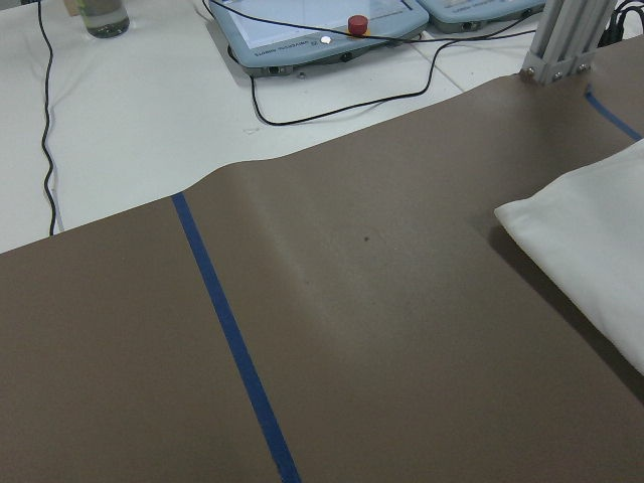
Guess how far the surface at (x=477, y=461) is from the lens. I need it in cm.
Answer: Approximately 26.6 centimeters.
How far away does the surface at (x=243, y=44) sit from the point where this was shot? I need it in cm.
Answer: It's roughly 66.5 centimeters from the lens.
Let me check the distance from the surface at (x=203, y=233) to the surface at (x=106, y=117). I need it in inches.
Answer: Estimated: 14.4 inches.
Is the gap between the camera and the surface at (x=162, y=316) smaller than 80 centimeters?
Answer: yep
